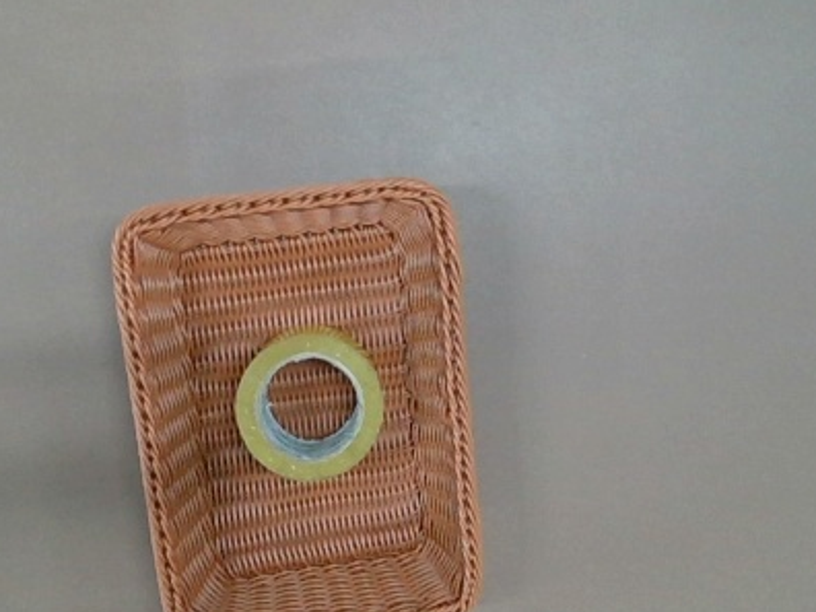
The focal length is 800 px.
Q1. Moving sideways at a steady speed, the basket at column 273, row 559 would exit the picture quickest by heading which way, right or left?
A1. left

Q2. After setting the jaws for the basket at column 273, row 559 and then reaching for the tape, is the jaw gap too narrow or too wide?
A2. too wide

